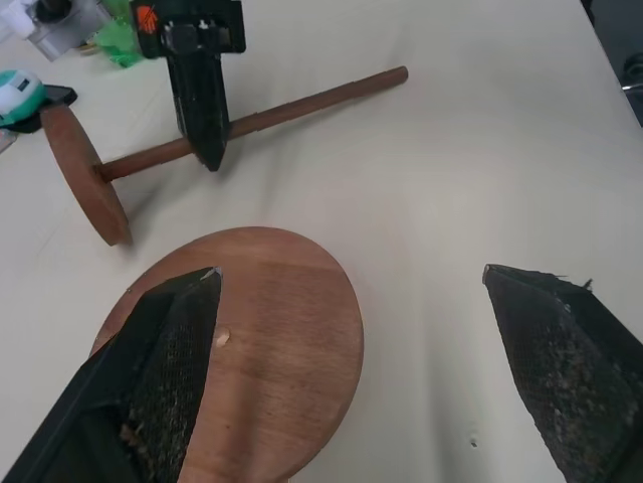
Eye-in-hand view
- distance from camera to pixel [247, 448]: 16.0 cm
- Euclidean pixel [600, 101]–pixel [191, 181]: 28.6 cm
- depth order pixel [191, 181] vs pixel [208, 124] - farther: Pixel [191, 181]
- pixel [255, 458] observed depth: 15.7 cm
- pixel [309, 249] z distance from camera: 21.6 cm
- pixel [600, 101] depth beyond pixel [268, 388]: 8.4 cm
